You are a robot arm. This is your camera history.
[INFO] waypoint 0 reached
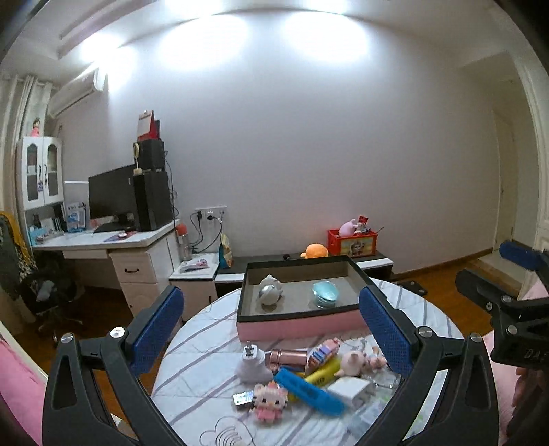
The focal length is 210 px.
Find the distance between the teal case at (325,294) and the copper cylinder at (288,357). 0.18 meters
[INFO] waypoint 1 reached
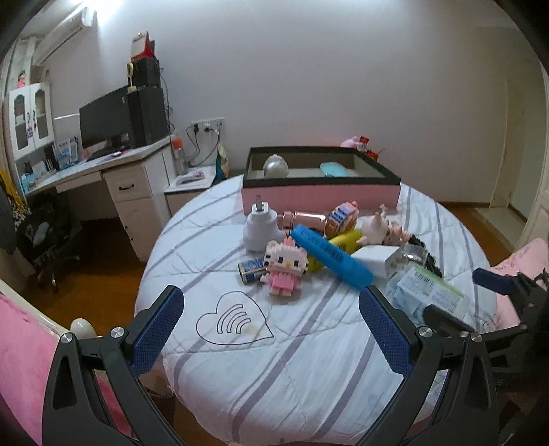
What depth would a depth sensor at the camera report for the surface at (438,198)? 1.71 meters
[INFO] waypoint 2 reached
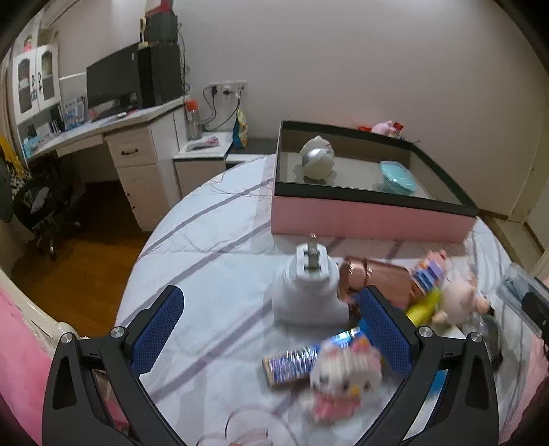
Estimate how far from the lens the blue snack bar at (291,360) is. 0.11 meters
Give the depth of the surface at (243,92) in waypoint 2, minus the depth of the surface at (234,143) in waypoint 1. -0.29 meters
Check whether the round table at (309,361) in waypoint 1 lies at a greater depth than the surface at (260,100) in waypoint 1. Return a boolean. false
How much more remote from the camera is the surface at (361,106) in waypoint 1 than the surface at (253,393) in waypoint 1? 1.15 meters
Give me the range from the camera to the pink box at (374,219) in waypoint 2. 0.19 meters
